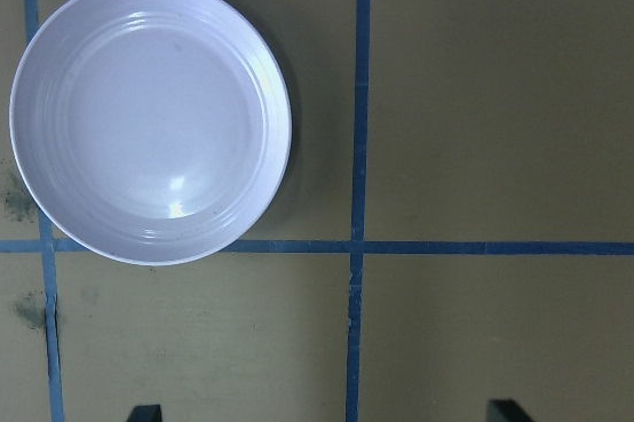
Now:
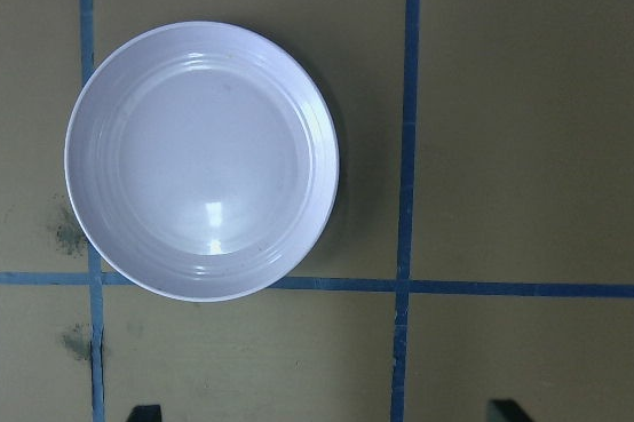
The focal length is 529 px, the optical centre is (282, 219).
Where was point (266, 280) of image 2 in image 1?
[220, 243]
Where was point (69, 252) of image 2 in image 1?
[19, 218]
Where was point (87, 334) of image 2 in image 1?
[40, 302]
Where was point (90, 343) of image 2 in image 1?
[44, 311]
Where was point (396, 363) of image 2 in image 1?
[351, 323]
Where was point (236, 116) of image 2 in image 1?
[187, 77]
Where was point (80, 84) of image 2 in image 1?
[24, 43]
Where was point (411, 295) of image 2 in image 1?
[365, 256]
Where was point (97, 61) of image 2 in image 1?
[42, 19]
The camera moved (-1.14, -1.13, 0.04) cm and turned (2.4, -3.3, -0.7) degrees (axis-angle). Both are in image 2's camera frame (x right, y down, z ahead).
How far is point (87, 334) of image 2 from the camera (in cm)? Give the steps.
Match in image 1: (40, 302)
Lens distortion: small
Without the rotation = (40, 302) rotated by (-2.4, 3.3, 0.7) degrees = (73, 320)
Shift in x = 73 − 87 = -14 px
Pixels from centre = 73 − 282 = -209 px
Depth = (focal length × move right − pixels from centre × move ahead) / shift = (529 × (-1.14) − (-209) × 0.04) / (-14) = (-603.06 − (-8.36)) / (-14) = -594.7 / (-14) = 42.5 cm
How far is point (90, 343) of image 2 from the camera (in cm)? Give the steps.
Match in image 1: (44, 311)
Lens distortion: small
Without the rotation = (44, 311) rotated by (-2.4, 3.3, 0.7) degrees = (77, 329)
Shift in y = 329 − 343 = -14 px
Pixels from centre = 329 − 219 = 110 px
Depth = (focal length × move down − pixels from centre × move ahead) / shift = (529 × (-1.13) − 110 × 0.04) / (-14) = (-597.77 − 4.4) / (-14) = -602.17 / (-14) = 43.0 cm
